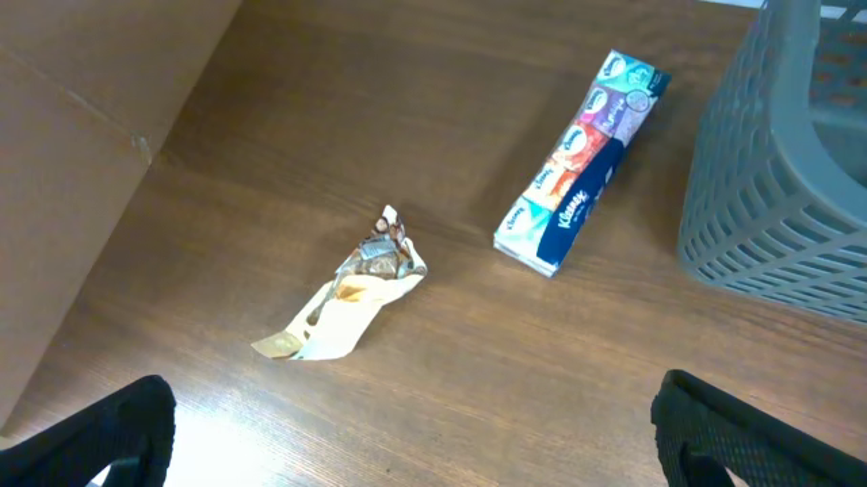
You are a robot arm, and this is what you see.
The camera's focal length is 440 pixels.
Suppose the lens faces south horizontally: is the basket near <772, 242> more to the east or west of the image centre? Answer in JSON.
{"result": "west"}
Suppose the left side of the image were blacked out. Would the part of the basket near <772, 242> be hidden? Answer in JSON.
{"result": "no"}
